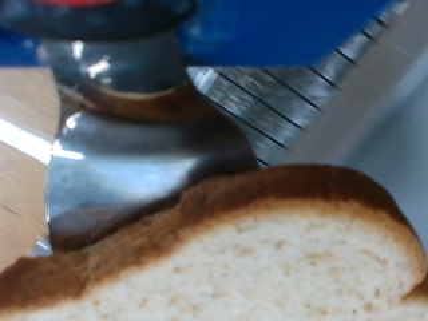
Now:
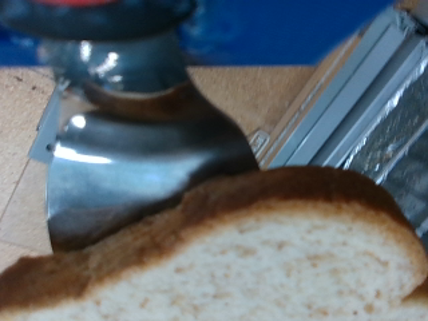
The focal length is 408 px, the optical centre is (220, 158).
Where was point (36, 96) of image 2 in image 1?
out of view
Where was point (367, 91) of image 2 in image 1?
out of view
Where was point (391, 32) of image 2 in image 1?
out of view
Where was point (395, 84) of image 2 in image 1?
out of view
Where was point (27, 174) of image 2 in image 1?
out of view
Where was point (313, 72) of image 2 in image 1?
out of view
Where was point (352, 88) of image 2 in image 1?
out of view
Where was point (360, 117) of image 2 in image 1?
out of view
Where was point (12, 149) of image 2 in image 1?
out of view
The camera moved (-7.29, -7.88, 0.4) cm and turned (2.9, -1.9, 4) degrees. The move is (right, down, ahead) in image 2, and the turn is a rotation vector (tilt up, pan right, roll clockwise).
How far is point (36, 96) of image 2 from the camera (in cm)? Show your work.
In image 1: out of view, so can't triangulate
Estimated depth ≈ 32.7 cm
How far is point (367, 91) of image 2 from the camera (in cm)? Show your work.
In image 1: out of view, so can't triangulate
Estimated depth ≈ 27.5 cm
